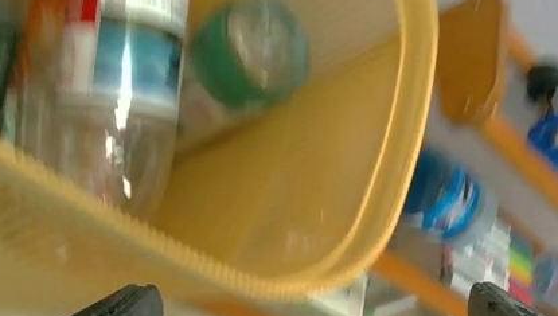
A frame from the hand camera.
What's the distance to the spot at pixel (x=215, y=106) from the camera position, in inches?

It's roughly 13.2 in from the lens.

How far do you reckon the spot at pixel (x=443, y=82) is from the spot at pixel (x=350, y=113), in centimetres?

Looks like 7.4 cm.

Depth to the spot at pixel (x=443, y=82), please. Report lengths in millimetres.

355 mm, roughly.

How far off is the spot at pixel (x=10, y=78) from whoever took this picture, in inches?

Approximately 13.2 in.

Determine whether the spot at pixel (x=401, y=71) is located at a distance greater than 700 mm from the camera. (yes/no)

no

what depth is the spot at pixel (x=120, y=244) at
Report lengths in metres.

It's about 0.182 m away.

